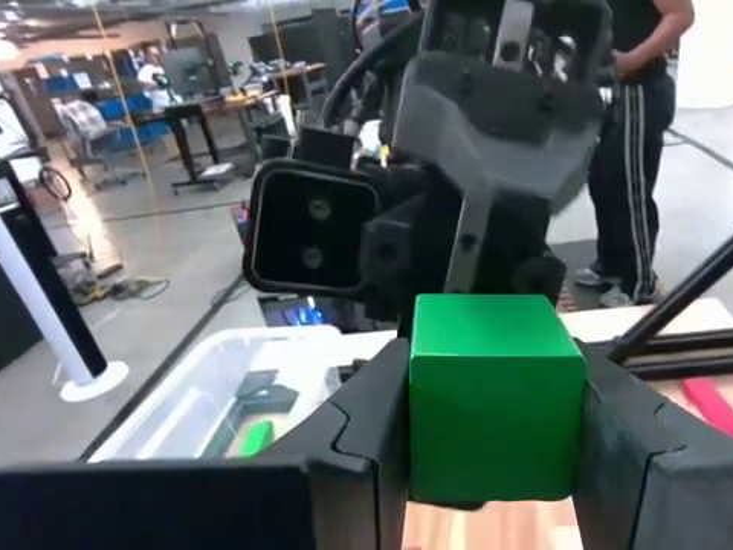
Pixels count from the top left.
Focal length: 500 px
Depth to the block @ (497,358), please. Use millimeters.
76 mm
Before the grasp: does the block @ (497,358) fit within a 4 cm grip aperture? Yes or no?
yes
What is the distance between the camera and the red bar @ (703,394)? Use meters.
0.596 m
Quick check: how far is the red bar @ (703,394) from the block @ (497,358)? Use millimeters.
620 mm
